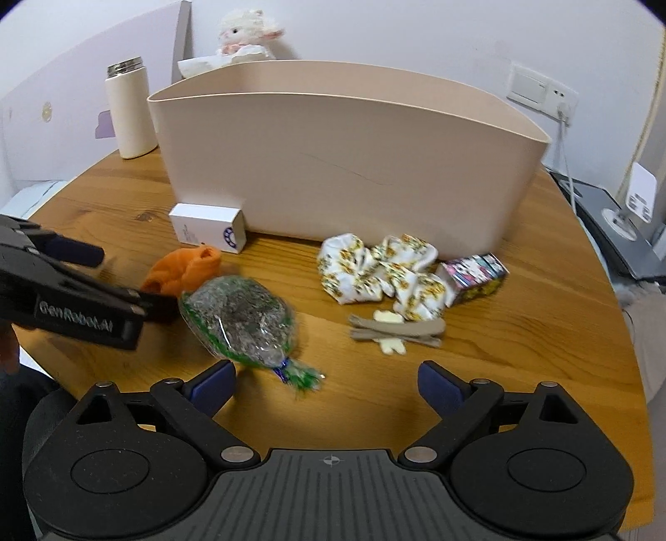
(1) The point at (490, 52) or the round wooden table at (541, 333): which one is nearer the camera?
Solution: the round wooden table at (541, 333)
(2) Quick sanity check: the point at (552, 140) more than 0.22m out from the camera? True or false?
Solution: true
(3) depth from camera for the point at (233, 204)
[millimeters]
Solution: 213mm
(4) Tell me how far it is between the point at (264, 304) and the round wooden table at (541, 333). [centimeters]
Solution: 19.8cm
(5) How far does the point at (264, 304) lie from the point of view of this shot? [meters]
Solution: 0.172m
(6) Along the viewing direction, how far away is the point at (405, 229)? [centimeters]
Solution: 20.4cm
